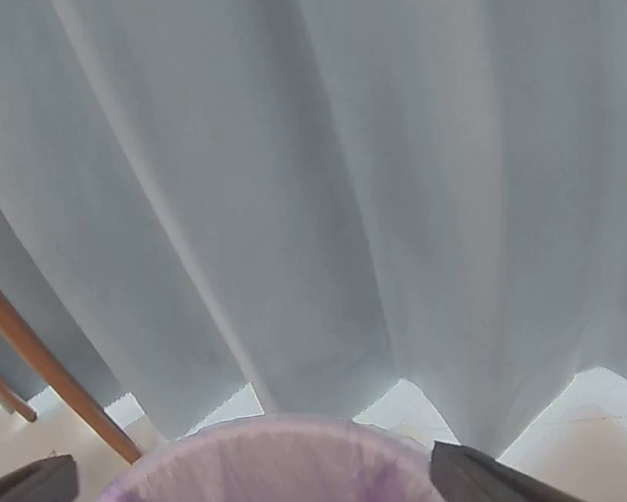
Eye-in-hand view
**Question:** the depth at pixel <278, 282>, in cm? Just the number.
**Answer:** 33.2

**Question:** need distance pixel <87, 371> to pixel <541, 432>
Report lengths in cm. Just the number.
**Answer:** 52.8

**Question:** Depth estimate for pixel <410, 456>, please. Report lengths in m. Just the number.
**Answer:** 0.191

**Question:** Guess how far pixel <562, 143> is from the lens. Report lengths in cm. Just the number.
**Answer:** 23.7

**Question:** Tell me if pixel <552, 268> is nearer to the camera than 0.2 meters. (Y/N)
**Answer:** N

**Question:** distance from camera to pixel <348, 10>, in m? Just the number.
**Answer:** 0.245

